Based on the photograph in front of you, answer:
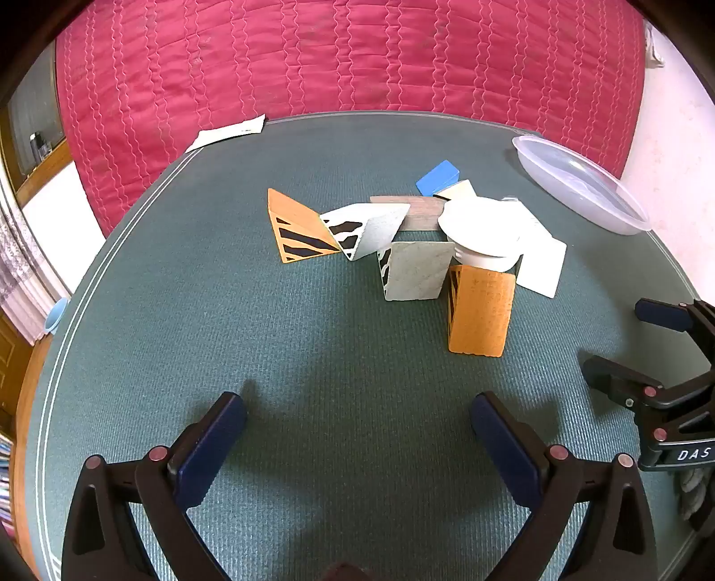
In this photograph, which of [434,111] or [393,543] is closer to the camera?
[393,543]

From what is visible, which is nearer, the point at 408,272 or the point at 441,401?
the point at 441,401

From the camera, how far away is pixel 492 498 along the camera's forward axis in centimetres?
8.2

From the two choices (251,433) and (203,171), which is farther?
(203,171)

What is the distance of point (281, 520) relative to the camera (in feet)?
0.259

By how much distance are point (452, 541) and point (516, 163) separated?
406 mm

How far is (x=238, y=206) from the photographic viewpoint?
0.210 metres

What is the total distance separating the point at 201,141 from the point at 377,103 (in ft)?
1.162

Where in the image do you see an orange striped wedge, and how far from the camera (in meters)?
(481, 309), 0.120 meters

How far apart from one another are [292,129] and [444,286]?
38.8cm

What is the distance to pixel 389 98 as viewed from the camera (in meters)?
0.437

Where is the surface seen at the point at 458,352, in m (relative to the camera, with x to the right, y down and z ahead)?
(0.047, 0.019, 0.124)

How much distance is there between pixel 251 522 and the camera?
0.254ft

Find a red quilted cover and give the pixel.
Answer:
(349, 58)

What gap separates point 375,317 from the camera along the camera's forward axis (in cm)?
13.7

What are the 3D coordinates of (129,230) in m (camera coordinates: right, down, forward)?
(-0.243, -0.086, 0.206)

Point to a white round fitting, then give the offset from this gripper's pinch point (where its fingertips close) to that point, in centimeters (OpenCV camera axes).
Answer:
(481, 233), offset (7.2, -8.1, 1.6)

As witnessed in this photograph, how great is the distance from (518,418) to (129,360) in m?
0.208

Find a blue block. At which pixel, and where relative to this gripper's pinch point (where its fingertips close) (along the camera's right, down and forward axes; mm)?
[438, 178], offset (67, -148, 77)

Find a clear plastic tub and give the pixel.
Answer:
(581,186)

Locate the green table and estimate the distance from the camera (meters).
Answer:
(313, 358), 0.123 meters

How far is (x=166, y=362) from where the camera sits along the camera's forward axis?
0.392ft

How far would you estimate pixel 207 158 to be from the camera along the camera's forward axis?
0.313m
